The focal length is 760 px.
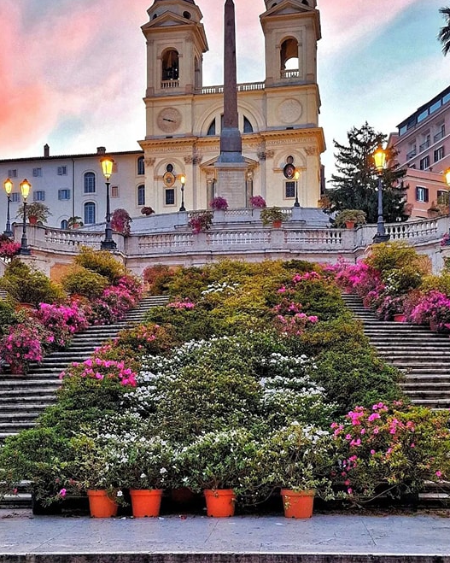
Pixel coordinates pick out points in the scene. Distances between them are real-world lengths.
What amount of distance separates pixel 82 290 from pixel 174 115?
5537 cm

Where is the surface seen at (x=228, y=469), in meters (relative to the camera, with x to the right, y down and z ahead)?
(0.04, 1.97, 8.03)

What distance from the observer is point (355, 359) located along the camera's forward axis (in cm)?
1125

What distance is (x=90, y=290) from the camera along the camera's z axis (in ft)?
67.2

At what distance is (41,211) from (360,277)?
47.8 metres

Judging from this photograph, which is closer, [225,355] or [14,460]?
[14,460]

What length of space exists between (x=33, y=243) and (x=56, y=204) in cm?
5223

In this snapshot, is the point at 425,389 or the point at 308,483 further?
the point at 425,389

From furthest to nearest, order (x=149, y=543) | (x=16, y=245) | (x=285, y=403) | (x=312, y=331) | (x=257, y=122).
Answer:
(x=257, y=122) > (x=16, y=245) > (x=312, y=331) > (x=285, y=403) > (x=149, y=543)

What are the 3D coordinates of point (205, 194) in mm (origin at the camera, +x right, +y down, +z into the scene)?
(-1830, -8138, 70546)

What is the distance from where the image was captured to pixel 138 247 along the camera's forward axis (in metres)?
31.2

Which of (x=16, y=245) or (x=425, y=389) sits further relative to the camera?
(x=16, y=245)

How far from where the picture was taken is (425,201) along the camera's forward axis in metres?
75.5

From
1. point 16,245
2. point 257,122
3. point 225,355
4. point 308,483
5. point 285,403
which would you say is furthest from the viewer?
point 257,122

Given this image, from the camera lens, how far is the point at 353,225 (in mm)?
31732

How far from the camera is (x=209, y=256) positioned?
29552 millimetres

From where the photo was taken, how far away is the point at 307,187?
6822 centimetres

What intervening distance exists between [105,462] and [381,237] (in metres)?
20.3

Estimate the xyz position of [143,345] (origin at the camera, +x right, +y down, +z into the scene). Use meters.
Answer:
(-1.46, 1.14, 13.54)

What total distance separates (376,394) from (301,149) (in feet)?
201

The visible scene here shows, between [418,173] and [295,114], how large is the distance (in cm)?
1448

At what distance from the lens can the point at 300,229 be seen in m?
30.8

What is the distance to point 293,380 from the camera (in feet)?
35.7
